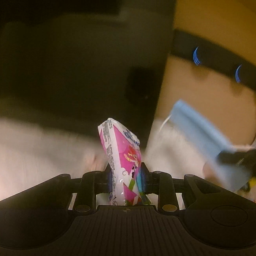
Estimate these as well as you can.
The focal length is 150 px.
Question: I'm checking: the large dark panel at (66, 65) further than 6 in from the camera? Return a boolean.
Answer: true

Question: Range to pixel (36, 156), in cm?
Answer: 29.4 cm

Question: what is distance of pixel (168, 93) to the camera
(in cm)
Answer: 42.3 cm

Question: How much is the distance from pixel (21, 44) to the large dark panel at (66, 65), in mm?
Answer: 166 mm

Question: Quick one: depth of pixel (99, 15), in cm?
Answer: 23.4 cm

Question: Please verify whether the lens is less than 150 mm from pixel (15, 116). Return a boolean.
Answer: false

